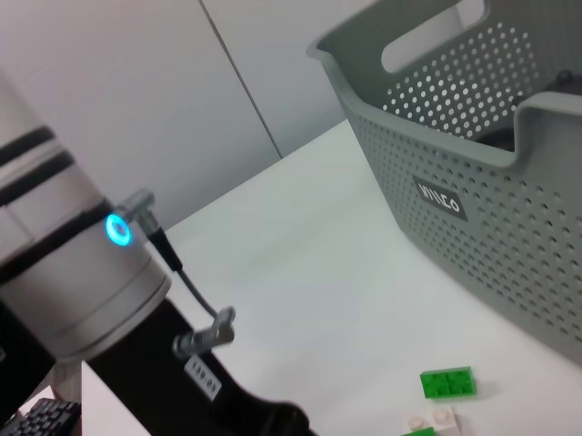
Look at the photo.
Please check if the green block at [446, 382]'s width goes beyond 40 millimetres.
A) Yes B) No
B) No
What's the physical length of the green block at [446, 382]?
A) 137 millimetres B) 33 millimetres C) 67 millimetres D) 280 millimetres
B) 33 millimetres
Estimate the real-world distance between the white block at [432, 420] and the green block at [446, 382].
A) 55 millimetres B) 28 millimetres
B) 28 millimetres
